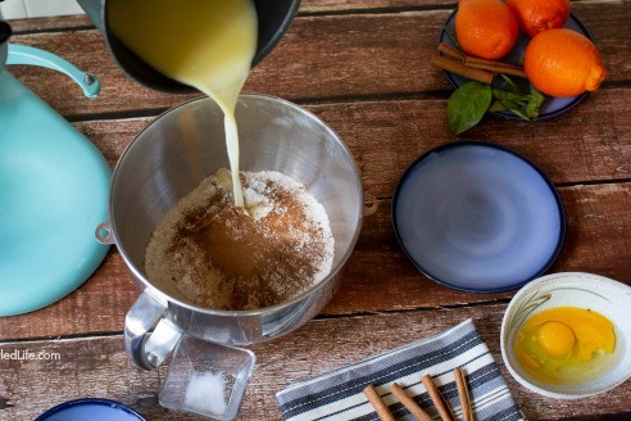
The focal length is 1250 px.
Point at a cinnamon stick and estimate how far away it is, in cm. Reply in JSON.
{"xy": [480, 62], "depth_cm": 120.1}
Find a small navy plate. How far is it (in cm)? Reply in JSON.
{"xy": [479, 217], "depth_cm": 115.1}
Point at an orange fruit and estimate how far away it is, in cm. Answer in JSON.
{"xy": [563, 63], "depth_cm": 114.3}
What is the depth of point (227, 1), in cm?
104.1
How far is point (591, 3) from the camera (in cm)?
129.3
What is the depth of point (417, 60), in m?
1.26
